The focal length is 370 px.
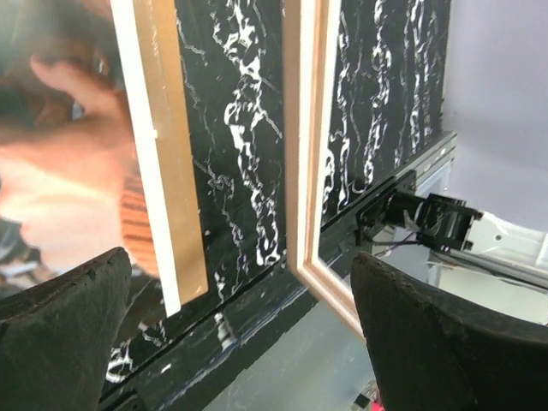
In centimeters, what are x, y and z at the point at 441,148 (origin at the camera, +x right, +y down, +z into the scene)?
(35.1, -12.0, 81.0)

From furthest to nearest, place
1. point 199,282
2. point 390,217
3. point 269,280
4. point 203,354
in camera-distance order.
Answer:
1. point 390,217
2. point 269,280
3. point 203,354
4. point 199,282

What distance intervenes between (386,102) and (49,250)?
1.681ft

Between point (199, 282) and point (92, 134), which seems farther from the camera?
point (199, 282)

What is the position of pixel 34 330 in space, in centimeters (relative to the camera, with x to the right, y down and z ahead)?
(-5.3, 2.8, 7.7)

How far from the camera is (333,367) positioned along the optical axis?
0.711 metres

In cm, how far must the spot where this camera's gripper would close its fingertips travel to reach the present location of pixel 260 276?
33.4

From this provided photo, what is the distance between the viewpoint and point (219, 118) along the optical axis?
0.358 meters

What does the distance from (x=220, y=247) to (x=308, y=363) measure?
1.109 ft

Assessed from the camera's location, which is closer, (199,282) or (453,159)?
(199,282)

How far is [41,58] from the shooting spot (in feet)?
0.755

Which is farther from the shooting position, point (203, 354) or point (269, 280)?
point (269, 280)

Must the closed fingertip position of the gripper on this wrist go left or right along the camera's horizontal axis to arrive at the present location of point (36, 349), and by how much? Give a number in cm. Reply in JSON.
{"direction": "left", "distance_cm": 3.9}

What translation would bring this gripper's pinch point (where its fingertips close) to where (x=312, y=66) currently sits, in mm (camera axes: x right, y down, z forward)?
(34, -93, 50)

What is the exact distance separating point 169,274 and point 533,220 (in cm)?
80.2

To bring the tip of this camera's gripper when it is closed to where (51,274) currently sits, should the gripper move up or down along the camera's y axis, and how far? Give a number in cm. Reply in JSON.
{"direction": "down", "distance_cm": 3.4}

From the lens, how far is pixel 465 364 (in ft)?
0.246

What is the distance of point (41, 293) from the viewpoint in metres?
0.089

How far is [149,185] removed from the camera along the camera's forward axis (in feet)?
1.024

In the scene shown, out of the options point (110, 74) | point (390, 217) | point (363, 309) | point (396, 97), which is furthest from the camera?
point (390, 217)

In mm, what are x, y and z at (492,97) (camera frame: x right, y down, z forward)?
(429, -213, 761)

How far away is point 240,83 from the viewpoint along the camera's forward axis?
366 millimetres

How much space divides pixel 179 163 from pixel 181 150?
12 millimetres

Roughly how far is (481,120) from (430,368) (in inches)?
32.85

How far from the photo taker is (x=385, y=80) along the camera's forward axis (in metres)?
0.571

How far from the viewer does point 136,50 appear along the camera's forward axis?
27.5cm

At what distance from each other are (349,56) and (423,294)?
17.72 inches
